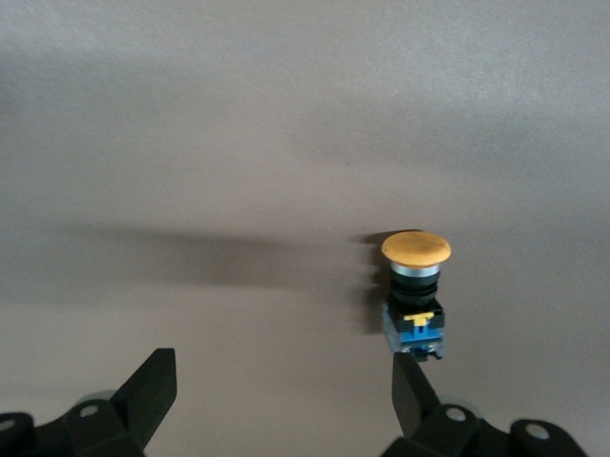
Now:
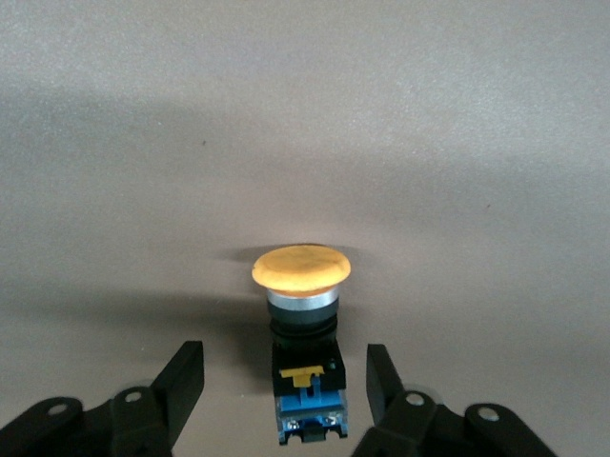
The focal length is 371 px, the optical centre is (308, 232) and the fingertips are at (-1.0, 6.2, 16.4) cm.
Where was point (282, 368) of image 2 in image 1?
[404, 314]
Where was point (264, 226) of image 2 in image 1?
[385, 218]
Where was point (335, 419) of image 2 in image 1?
[434, 347]
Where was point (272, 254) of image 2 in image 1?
[394, 238]
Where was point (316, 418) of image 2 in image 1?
[421, 346]
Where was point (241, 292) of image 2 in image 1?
[367, 263]
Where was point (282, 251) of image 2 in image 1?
[401, 236]
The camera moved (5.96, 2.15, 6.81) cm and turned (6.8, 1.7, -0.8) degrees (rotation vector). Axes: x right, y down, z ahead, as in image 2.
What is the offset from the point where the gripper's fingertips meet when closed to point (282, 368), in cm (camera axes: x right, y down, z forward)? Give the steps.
Match in image 1: (404, 314)
Lens distortion: small
Corrected for the turn = (404, 314) rotated by (-6.8, -1.7, 0.8) degrees = (394, 362)
Shift in x = 394 - 282 = 112 px
Pixels from centre = 394 - 308 = 86 px
Depth = (focal length * move right - pixels from centre * move ahead) / shift = (371 * 5.96 - 86 * 6.81) / 112 = (2211.16 - 585.66) / 112 = 1625.5 / 112 = 14.5 cm
Right of the camera = (x - centre x) * depth / focal length = (282 - 308) * 14.5 / 371 = -1.0 cm
Down from the camera = (y - centre y) * depth / focal length = (368 - 232) * 14.5 / 371 = 5.3 cm
From the fingertips = (right, down, depth) - fingertips = (-1.0, 5.3, 14.5) - (-1.0, 6.2, 16.4) = (0.0, -0.9, -1.9) cm
Between the fingers? maybe
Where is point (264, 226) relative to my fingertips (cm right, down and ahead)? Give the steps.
Match in image 1: (385, 218)
Lens distortion: small
Corrected for the turn = (385, 218) rotated by (-6.8, -1.7, 0.8) degrees = (374, 263)
Shift in x = 374 - 264 = 110 px
Pixels from centre = 374 - 308 = 66 px
Depth = (focal length * move right - pixels from centre * move ahead) / shift = (371 * 5.96 - 66 * 6.81) / 110 = (2211.16 - 449.46) / 110 = 1761.7 / 110 = 16.0 cm
Right of the camera = (x - centre x) * depth / focal length = (264 - 308) * 16.0 / 371 = -1.9 cm
Down from the camera = (y - centre y) * depth / focal length = (226 - 232) * 16.0 / 371 = -0.3 cm
From the fingertips = (right, down, depth) - fingertips = (-1.9, -0.3, 16.0) - (-1.0, 6.2, 16.4) = (-0.9, -6.5, -0.4) cm
Between the fingers? no
